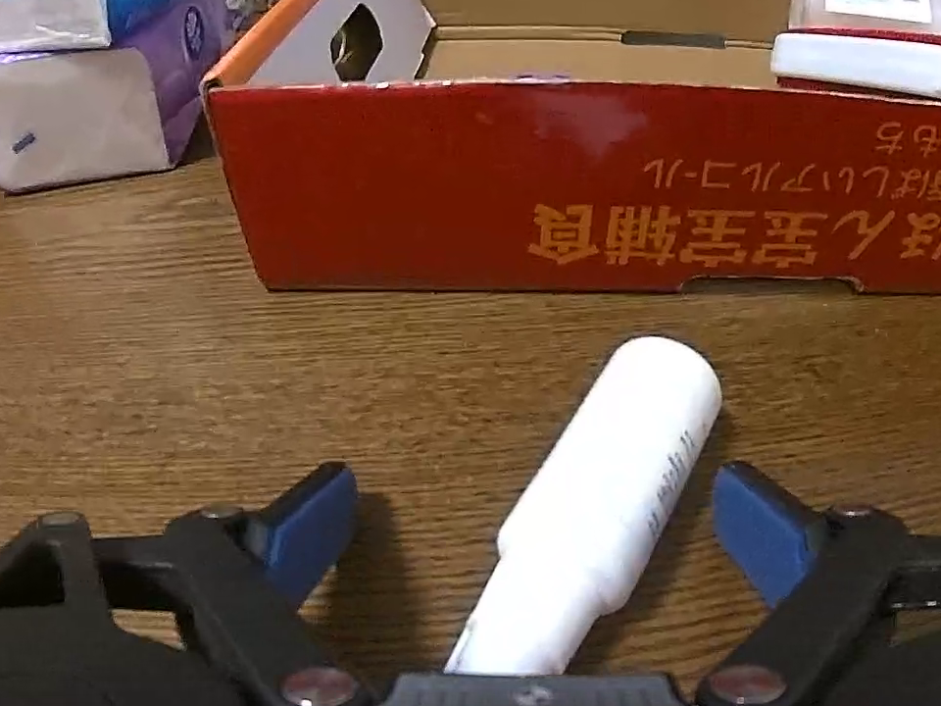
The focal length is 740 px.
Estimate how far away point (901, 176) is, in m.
0.189
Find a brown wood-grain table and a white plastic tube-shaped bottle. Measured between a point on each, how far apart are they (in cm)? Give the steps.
Brown wood-grain table: at (51, 376), depth ≈ 19.4 cm
White plastic tube-shaped bottle: at (619, 503), depth ≈ 13.5 cm
Difference across the image ≈ 16.9 cm
Depth difference = 19.4 - 13.5 = 5.9 cm
Straight-line distance = √(difference across the image² + depth difference²) = √(16.9² + 5.9²) = 17.9 cm
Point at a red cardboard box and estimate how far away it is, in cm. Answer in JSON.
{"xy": [688, 189], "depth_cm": 19.5}
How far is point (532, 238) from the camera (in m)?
0.208
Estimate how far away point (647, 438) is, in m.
0.146
